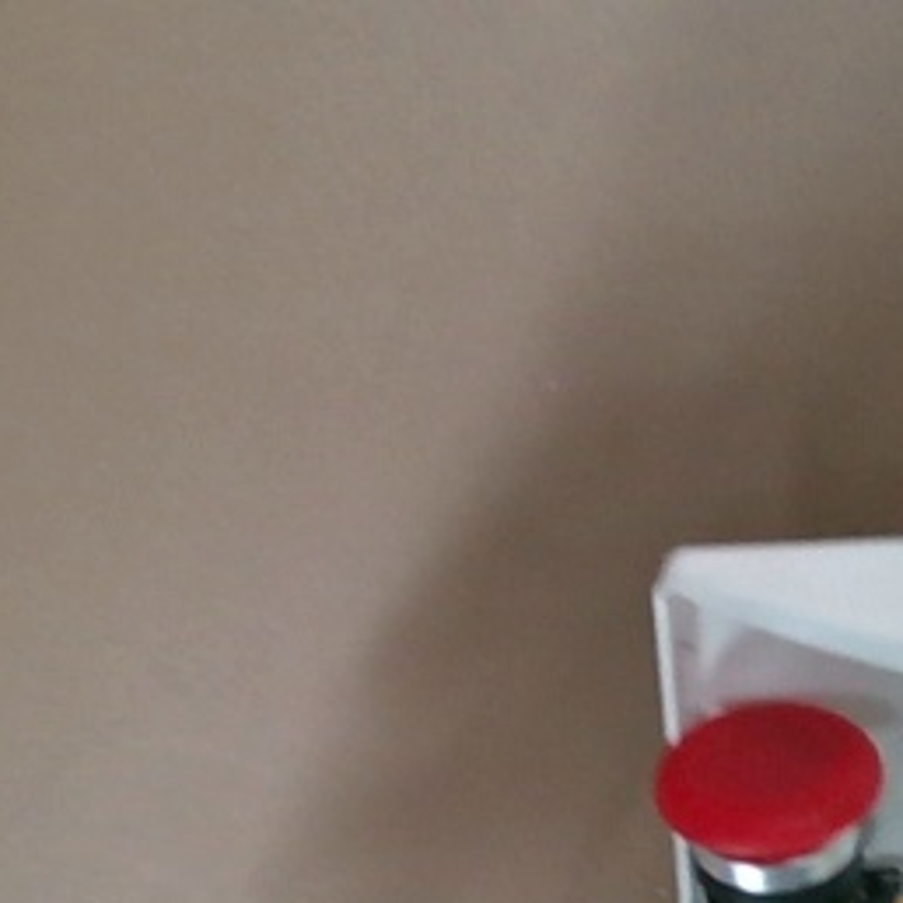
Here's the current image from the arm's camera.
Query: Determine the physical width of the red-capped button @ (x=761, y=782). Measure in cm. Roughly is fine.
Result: It measures about 4 cm.
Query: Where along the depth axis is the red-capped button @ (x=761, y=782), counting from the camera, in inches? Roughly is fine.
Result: Depth: 10 in.
